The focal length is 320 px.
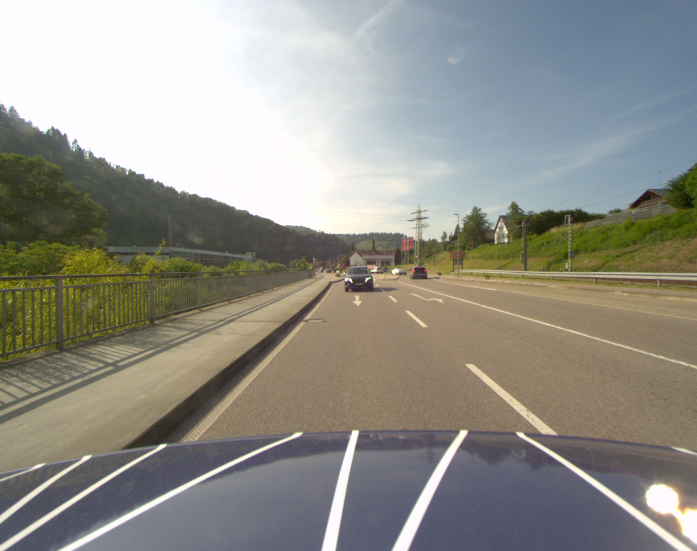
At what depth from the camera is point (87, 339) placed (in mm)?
5944

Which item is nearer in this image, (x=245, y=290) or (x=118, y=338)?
(x=118, y=338)

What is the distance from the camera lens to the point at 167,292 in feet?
27.4

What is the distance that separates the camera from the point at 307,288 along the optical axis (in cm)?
2238

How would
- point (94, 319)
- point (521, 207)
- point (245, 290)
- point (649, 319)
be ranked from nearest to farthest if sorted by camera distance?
point (94, 319), point (649, 319), point (245, 290), point (521, 207)

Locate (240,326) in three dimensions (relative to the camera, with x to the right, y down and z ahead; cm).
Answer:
(-276, 131, 836)

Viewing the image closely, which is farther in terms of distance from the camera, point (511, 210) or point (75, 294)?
point (511, 210)

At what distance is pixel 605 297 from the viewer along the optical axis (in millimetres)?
13707

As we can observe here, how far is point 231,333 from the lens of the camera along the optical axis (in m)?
7.46

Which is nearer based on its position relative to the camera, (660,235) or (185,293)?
(185,293)

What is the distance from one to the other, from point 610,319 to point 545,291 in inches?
351

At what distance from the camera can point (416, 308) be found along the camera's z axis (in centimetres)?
1232

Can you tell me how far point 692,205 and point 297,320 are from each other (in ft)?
138

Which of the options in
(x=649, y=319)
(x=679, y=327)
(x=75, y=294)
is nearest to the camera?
(x=75, y=294)

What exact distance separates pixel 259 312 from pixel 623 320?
10.9 meters

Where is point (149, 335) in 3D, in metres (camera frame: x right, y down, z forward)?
(-4.41, 1.32, 7.28)

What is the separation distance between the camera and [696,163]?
94.2ft

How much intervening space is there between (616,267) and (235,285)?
3473 centimetres

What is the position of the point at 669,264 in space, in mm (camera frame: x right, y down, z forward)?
(25572, -861, 24873)

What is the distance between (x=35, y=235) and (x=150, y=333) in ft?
265

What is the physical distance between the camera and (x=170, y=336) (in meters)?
7.11

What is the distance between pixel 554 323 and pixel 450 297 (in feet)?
24.3

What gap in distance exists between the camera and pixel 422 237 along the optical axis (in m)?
67.5
